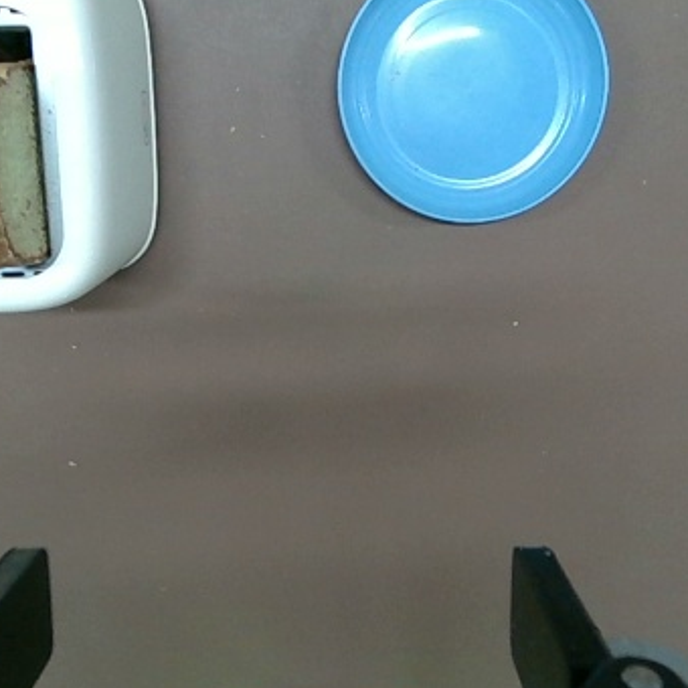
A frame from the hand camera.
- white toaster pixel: (96, 79)
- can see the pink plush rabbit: False.
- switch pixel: Not in this picture.
